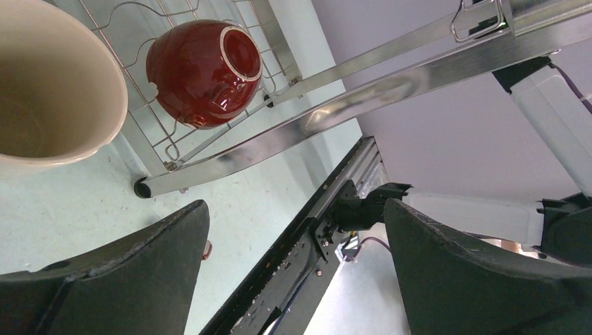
### When you look at this photo, can you tell me which of the two, the surface at (x=253, y=286) or the surface at (x=37, y=94), is positioned farther away from the camera that took it?
surface at (x=253, y=286)

### Tell me the distance from the camera to the cream cup at (x=47, y=82). (Unit: m) Leave out the unit.
0.219

### Need depth of the surface at (x=446, y=305) from the camera. (Unit: m) Leave out the unit.
0.085

### Which has the larger depth value, the surface at (x=394, y=283) or the surface at (x=511, y=242)?
surface at (x=394, y=283)

